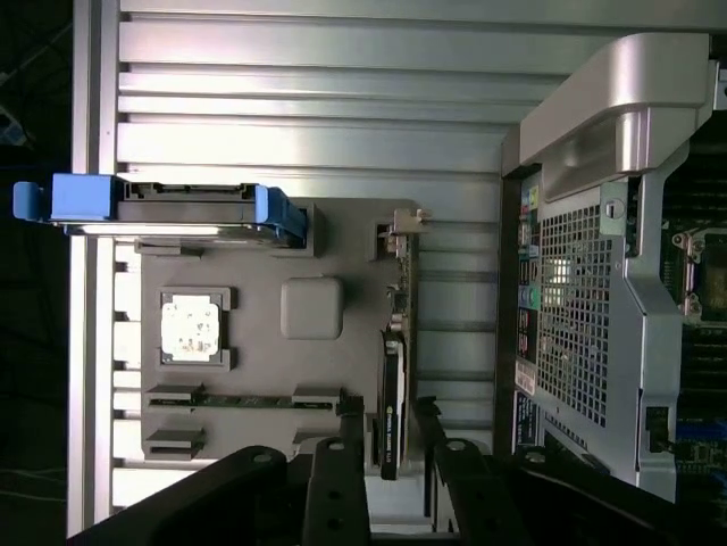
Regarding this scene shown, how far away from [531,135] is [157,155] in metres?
0.284

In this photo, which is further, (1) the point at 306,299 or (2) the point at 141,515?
(1) the point at 306,299

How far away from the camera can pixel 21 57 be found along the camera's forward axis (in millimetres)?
1204

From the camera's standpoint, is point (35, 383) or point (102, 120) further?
point (35, 383)

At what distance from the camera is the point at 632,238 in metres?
0.206

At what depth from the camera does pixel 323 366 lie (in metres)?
0.354

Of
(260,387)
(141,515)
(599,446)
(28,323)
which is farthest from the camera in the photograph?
(28,323)

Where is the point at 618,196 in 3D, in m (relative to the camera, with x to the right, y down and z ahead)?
(0.117, -0.038, 0.203)

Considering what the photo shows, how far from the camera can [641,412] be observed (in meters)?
0.190

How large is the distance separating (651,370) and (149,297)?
1.099 feet

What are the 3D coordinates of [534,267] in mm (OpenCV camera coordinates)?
(119, -7, 310)

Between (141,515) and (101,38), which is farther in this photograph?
(101,38)

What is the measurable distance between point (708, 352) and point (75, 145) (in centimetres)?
52.1

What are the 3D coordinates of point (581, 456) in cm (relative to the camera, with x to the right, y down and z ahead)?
(11.8, 9.6, 24.0)

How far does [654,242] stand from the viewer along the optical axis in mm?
203

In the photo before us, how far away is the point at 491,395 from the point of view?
1.174ft

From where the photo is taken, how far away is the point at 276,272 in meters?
0.352

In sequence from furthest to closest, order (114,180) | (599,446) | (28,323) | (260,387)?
(28,323) > (260,387) > (599,446) > (114,180)

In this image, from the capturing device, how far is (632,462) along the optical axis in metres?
0.194

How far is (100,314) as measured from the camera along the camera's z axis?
14.18 inches

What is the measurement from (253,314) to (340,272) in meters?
0.076

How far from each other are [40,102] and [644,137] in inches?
58.39
